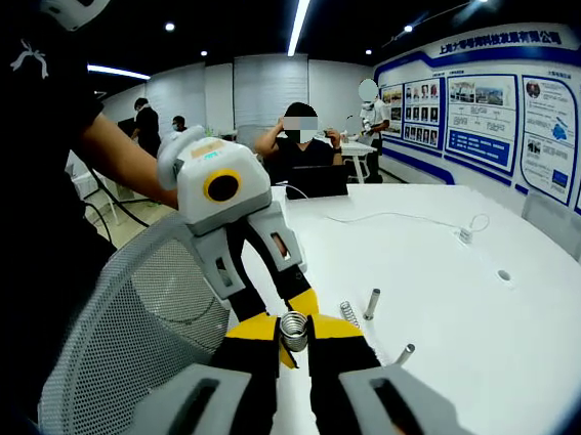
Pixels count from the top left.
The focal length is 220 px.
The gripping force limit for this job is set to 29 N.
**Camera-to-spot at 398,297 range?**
about 0.32 m

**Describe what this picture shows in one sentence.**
A wide-angle view shows yellow-tipped grippers over a white table with small metal parts on it, with people and blue-and-white wall posters in the background.

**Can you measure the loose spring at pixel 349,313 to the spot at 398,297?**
about 0.10 m

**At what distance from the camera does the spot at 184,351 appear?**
about 0.24 m

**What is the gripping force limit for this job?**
29 N

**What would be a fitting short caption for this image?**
Grippers handling small metal parts

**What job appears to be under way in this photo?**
Grippers are being used to handle small metal parts at a white table.

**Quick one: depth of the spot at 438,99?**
about 2.14 m

